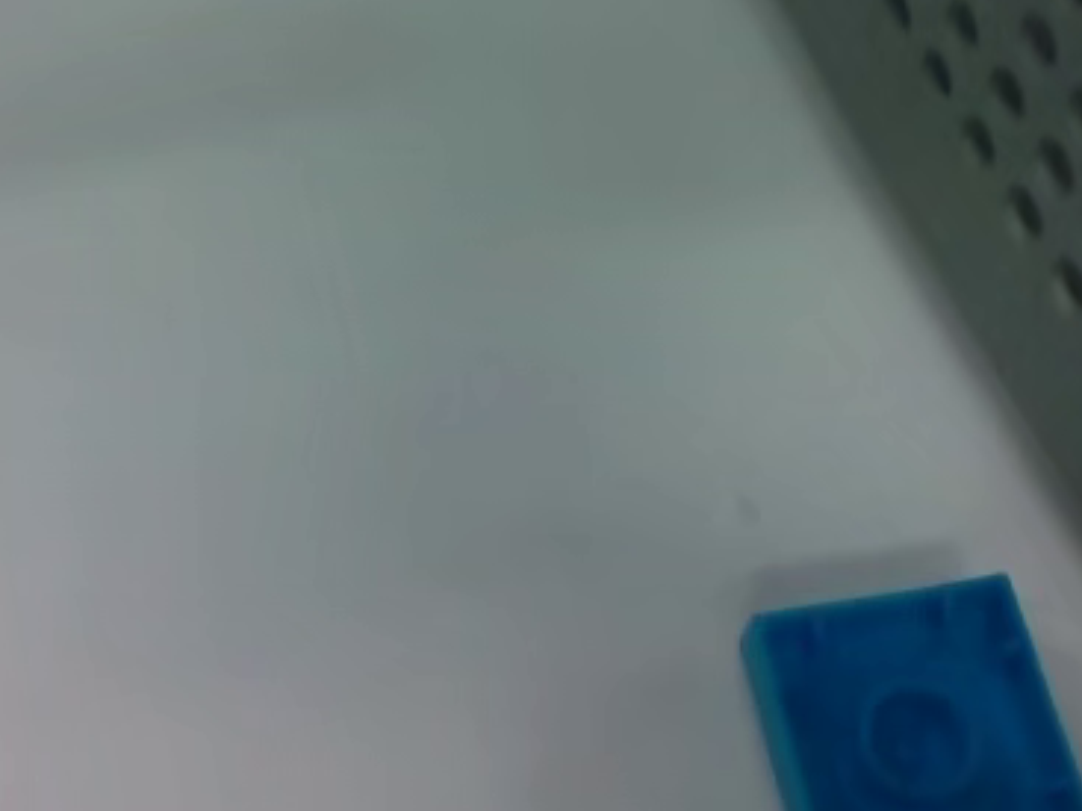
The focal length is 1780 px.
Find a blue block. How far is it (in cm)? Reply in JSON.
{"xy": [906, 706], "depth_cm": 20.7}
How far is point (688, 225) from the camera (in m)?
0.25
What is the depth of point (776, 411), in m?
0.24
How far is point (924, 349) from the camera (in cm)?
24.5
